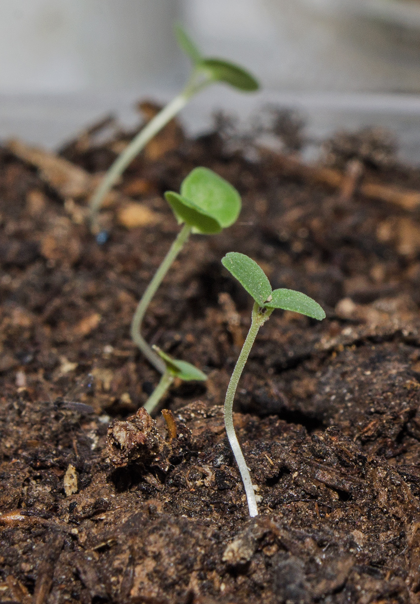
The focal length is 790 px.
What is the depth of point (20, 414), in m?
0.14
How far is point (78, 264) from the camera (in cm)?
18.5
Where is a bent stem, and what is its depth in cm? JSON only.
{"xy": [230, 402], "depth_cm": 11.6}
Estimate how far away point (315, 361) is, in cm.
15.0
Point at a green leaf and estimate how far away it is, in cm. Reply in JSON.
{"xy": [296, 303], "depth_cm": 11.0}
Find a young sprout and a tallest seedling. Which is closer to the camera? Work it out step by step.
Young sprout: pixel (259, 317), depth ≈ 11.5 cm
Tallest seedling: pixel (192, 87), depth ≈ 19.4 cm
Compare the depths: 11.5 < 19.4
Closer: young sprout
